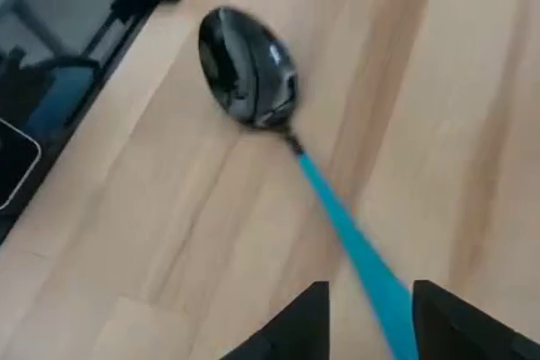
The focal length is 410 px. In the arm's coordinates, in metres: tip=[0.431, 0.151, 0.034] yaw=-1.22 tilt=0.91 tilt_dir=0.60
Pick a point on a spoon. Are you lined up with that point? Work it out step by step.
Spoon: at (246, 61)
Spot straight below the gripper: (388, 322)
Offset right in the picture: about -0.047 m
Offset up in the picture: about 0.105 m
Picture right, in the arm's axes = (cos(yaw), sin(yaw)) = (cos(-1.22), sin(-1.22)) = (0.344, -0.939)
Picture up, in the arm's axes = (-sin(yaw), cos(yaw)) = (0.939, 0.344)
Move = offset right * picture right + offset up * picture up = -0.047 * (0.344, -0.939) + 0.105 * (0.939, 0.344) = (0.082, 0.080) m
New position = tip + move = (0.431, 0.151) + (0.082, 0.080) = (0.513, 0.231) m
Length of the move = sqrt(0.082^2 + 0.080^2) = 0.115 m
Lined up (within 0.02 m)? 0.115 >= 0.02, so no
